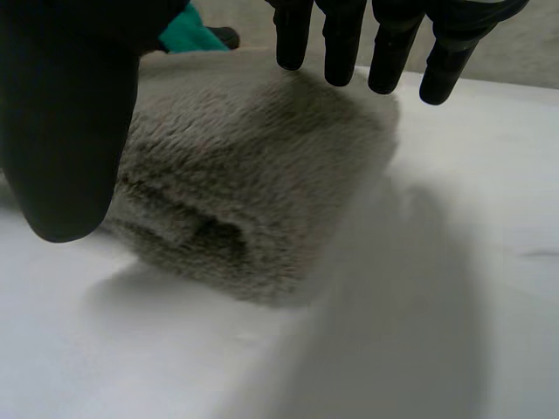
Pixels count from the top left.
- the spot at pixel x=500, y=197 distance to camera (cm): 18.5
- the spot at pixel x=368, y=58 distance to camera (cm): 65.2
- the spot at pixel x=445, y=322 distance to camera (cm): 11.3
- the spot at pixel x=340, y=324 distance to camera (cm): 11.6
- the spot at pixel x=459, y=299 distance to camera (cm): 12.1
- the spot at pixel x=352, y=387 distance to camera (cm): 9.7
